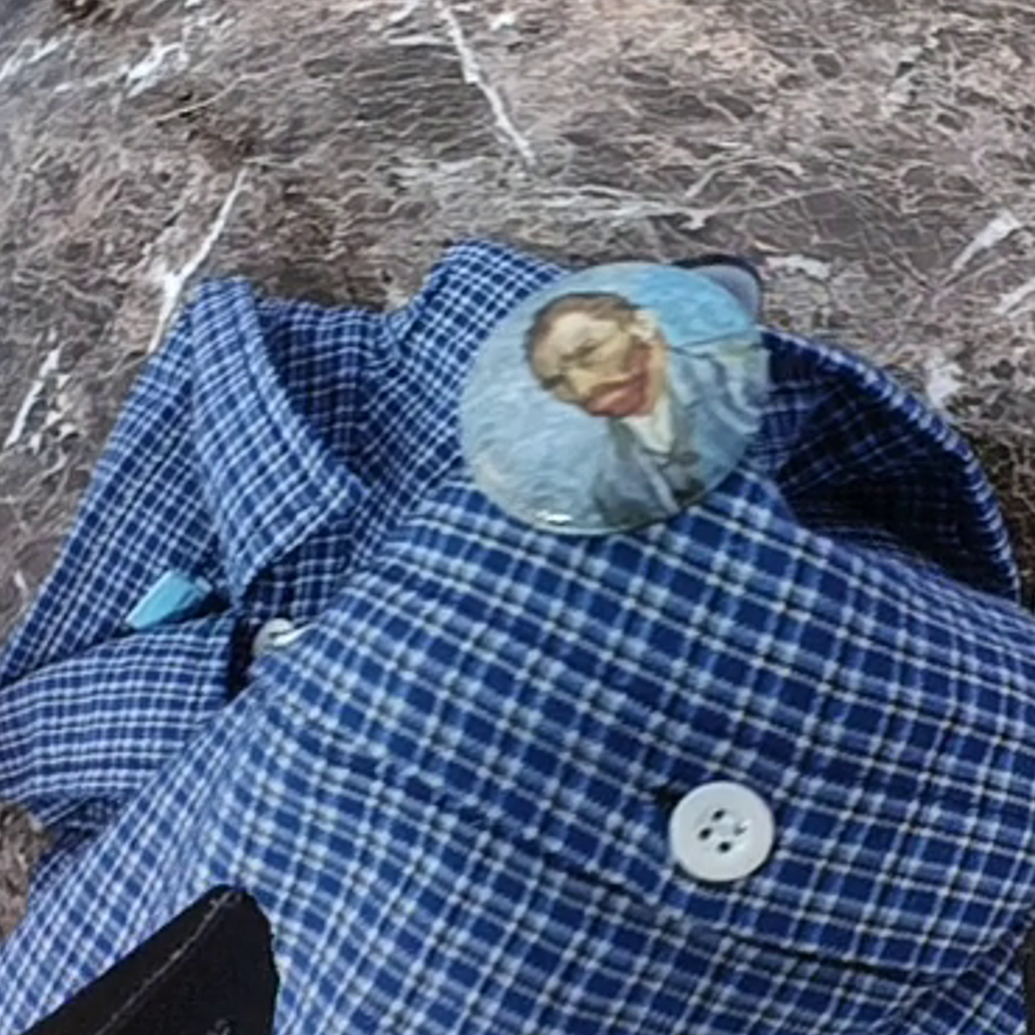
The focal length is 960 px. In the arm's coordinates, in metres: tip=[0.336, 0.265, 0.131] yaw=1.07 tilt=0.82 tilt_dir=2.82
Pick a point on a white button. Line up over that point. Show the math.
White button: pixel (723, 829)
Where the gripper would land: (702, 921)
Offset right in the image ≈ 0.003 m
Offset up in the image ≈ 0.013 m
Image right, in the arm's axes = (cos(yaw), sin(yaw)) = (cos(1.07), sin(1.07)) = (0.480, 0.877)
Image up, in the arm's axes = (-sin(yaw), cos(yaw)) = (-0.877, 0.480)
Move = offset right * image right + offset up * image up = 0.003 * (0.480, 0.877) + 0.013 * (-0.877, 0.480) = (-0.010, 0.009) m
Goal = tip + move = (0.336, 0.265) + (-0.010, 0.009) = (0.326, 0.274) m
Length of the move = sqrt((-0.010)^2 + 0.009^2) = 0.013 m
Lined up to begin with (within 0.02 m)? 0.013 < 0.02, so yes
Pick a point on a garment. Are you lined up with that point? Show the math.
Garment: pixel (437, 781)
Where the gripper would land: (702, 921)
Offset right in the image ≈ -0.036 m
Offset up in the image ≈ 0.019 m
Image right, in the arm's axes = (cos(yaw), sin(yaw)) = (cos(1.07), sin(1.07)) = (0.480, 0.877)
Image up, in the arm's axes = (-sin(yaw), cos(yaw)) = (-0.877, 0.480)
Move = offset right * image right + offset up * image up = -0.036 * (0.480, 0.877) + 0.019 * (-0.877, 0.480) = (-0.034, -0.022) m
Goal = tip + move = (0.336, 0.265) + (-0.034, -0.022) = (0.302, 0.243) m
Length of the move = sqrt((-0.034)^2 + (-0.022)^2) = 0.040 m
Lined up (within 0.02 m)? 0.040 >= 0.02, so no
